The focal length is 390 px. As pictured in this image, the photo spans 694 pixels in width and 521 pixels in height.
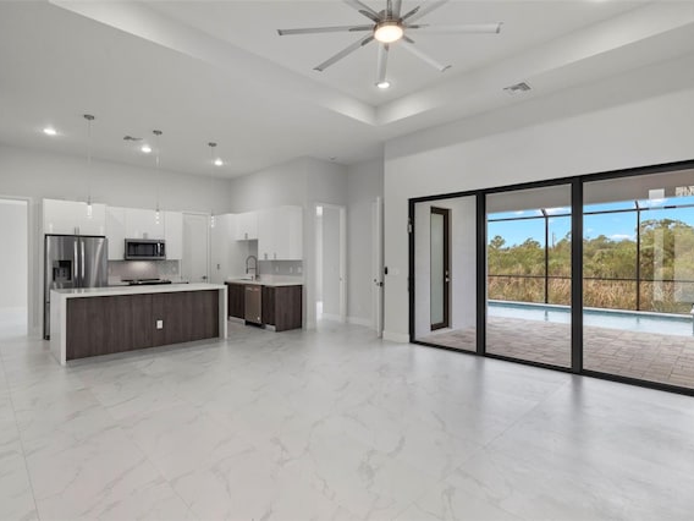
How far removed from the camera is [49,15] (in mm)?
2978

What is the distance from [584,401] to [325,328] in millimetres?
4408

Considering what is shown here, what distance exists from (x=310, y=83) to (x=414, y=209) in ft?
7.57

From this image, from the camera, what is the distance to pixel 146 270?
7695mm

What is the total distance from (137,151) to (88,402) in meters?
4.71

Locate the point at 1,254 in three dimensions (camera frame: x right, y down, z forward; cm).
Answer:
(-857, -13, 963)

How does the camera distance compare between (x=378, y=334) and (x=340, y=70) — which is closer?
(x=340, y=70)

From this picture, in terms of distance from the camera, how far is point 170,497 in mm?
2049

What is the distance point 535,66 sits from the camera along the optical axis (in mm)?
3917

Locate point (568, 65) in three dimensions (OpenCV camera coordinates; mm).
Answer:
(2141, -1881, 3728)

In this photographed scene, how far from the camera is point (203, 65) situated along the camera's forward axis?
3739mm

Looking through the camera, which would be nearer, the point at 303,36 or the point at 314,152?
the point at 303,36

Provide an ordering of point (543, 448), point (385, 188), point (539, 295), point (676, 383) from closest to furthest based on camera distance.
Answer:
point (543, 448), point (676, 383), point (539, 295), point (385, 188)

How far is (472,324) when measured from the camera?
651cm

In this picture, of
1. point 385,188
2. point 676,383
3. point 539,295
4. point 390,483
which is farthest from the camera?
point 385,188

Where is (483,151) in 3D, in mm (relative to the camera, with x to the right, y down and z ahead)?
(1732, -1390, 4913)

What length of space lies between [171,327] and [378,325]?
3.17m

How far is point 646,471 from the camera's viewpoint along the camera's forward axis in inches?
90.7

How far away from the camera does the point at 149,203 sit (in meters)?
7.83

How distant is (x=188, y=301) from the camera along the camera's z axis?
18.8 ft

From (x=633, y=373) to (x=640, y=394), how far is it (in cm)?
44

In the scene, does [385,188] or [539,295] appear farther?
[385,188]

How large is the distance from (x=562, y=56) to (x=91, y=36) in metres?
4.26
